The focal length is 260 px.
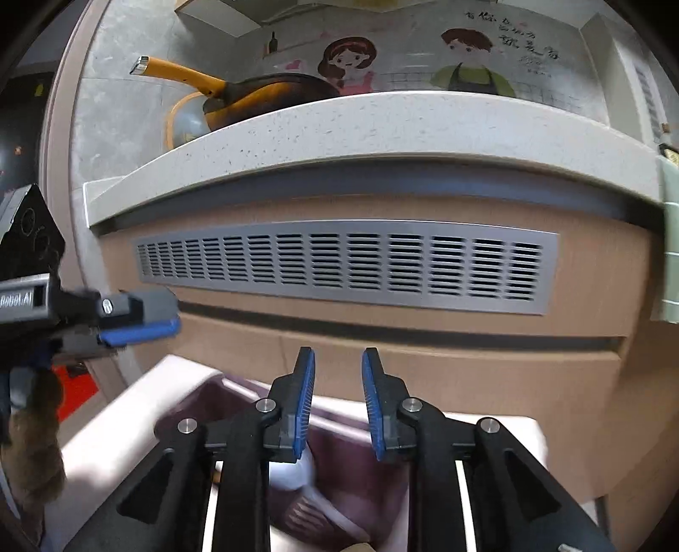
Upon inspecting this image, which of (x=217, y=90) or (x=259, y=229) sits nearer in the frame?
(x=259, y=229)

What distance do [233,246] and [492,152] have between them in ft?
0.905

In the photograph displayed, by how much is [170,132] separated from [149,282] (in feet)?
1.539

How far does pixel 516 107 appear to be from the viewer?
128 millimetres

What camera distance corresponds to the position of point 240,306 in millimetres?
312

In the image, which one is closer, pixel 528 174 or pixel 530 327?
pixel 528 174

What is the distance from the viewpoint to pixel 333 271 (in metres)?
0.254

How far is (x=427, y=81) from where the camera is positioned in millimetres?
563

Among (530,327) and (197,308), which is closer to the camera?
(530,327)

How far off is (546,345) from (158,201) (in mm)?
531

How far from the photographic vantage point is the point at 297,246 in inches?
10.13

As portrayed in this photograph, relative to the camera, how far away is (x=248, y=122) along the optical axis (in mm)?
199

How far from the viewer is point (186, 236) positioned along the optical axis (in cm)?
30.3

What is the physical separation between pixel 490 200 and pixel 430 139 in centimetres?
7.4

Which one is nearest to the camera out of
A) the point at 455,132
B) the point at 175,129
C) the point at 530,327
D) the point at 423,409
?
the point at 423,409

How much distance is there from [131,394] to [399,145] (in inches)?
19.58

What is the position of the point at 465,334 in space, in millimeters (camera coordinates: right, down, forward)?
(128, 47, 239)

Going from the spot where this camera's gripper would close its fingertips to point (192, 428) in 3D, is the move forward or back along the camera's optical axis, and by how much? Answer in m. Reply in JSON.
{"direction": "back", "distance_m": 0.066}

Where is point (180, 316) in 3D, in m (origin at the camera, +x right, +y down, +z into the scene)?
(-0.258, 0.048, 0.372)

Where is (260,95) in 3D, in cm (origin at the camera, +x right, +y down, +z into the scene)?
(-13.9, -34.4, 36.2)

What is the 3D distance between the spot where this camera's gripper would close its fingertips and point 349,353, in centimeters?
16.2

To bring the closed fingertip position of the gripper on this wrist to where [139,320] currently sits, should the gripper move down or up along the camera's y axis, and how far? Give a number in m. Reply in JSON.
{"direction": "up", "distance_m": 0.019}

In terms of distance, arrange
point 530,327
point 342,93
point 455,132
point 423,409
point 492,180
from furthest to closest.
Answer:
point 342,93 → point 530,327 → point 492,180 → point 455,132 → point 423,409

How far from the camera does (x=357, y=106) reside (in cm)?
17.0

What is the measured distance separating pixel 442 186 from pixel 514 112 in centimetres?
9.4

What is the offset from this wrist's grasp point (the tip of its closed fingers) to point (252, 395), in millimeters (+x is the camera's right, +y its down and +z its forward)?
(-70, 50, 62)

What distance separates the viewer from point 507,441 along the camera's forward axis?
0.181 ft
